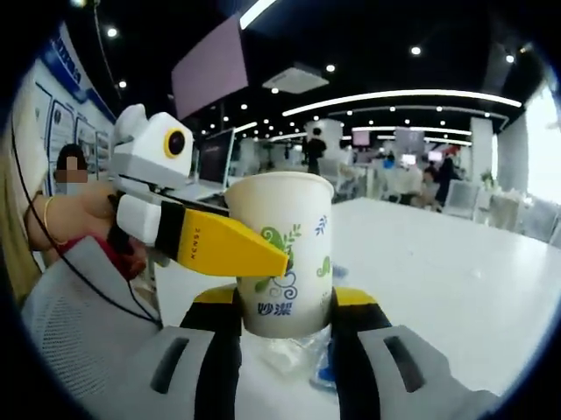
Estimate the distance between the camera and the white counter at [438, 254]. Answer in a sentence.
The camera is 40.0 cm from the white counter at [438, 254].
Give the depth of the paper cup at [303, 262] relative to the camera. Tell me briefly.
Maybe 8.0 cm.
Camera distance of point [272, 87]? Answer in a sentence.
I'd say 307.6 cm.
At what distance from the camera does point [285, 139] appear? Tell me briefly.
Roughly 471.9 cm from the viewpoint.
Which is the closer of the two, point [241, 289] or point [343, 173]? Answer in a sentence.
Point [241, 289] is nearer.
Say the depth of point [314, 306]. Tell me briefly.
8.0 cm or so.
